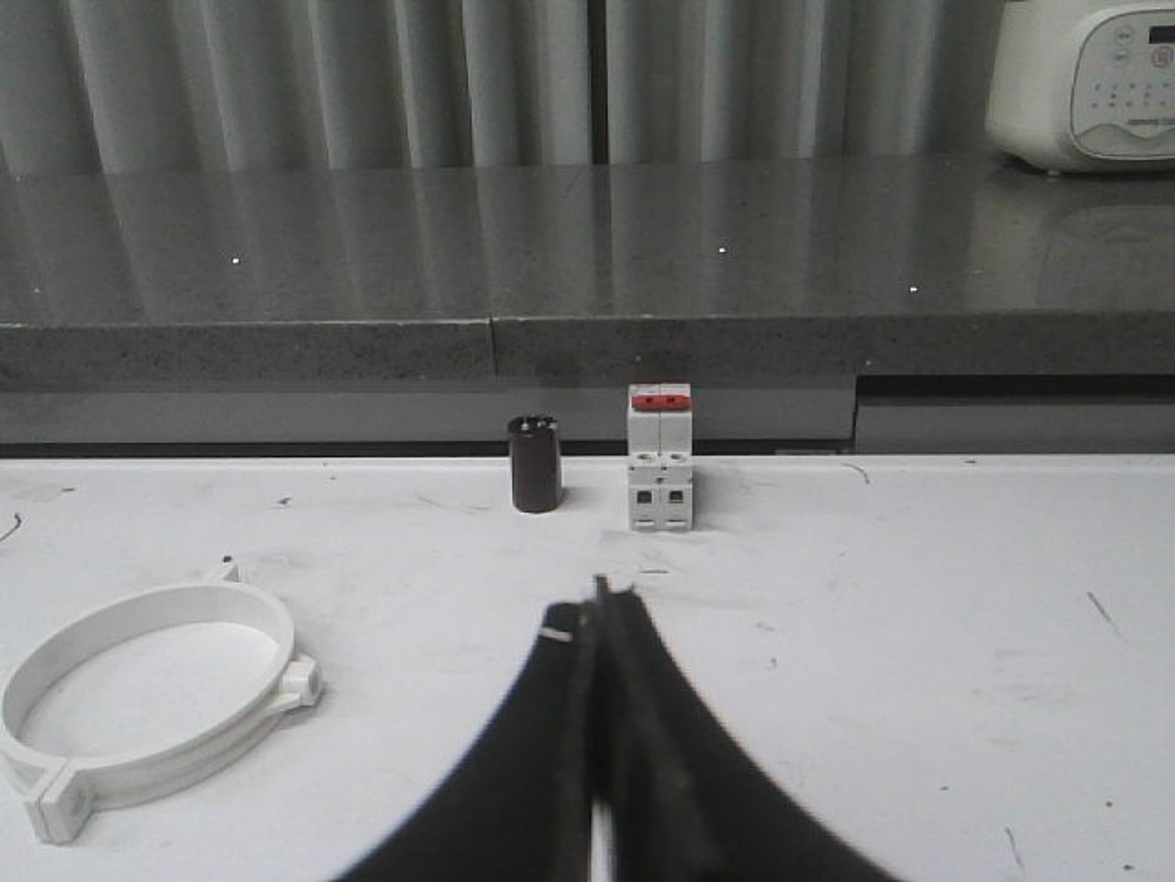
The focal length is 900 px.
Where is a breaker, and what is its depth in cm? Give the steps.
Pixel: (658, 408)
Edges: (628, 457), (691, 457)
Apparent size = 691 - 628 = 63 px
True size: about 3.4 cm
Distance = focal length * true size / apparent size = 900 * 3.4 / 63 = 48.6 cm
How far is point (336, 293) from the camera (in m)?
0.635
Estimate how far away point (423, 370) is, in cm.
57.7
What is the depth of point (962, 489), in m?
0.535
